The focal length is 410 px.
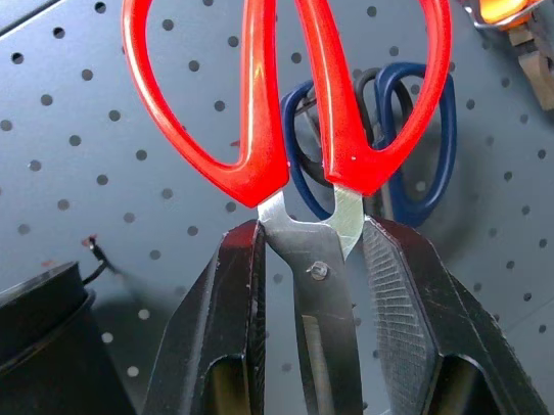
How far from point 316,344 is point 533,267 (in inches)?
8.87

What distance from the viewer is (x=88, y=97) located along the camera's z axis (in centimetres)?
21.7

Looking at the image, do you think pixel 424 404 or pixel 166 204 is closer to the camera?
pixel 424 404

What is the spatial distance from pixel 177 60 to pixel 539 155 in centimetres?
22.3

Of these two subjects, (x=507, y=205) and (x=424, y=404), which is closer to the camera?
(x=424, y=404)

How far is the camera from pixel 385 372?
0.084 metres

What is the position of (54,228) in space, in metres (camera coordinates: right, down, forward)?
(-0.124, 0.012, 0.224)

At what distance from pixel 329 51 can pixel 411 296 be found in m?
0.062

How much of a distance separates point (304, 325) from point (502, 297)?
0.714 feet

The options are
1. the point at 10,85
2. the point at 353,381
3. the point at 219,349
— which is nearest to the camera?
the point at 219,349

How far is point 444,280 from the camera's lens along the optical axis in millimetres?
72

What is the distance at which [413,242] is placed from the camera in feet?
0.270

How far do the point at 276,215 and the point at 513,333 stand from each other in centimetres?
24.4

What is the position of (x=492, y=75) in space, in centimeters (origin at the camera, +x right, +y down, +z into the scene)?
(12.7, -7.8, 23.3)

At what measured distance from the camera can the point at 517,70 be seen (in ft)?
0.766

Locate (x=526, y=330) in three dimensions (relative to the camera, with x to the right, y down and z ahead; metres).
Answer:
(0.166, 0.082, 0.267)

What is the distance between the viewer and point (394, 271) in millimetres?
79

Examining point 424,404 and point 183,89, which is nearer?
point 424,404

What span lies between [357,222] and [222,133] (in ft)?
0.466

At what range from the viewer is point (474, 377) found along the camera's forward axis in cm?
5.9

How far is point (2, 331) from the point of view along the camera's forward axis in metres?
0.136

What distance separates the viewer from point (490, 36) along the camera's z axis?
228mm

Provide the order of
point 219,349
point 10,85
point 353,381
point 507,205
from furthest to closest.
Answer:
point 507,205, point 10,85, point 353,381, point 219,349
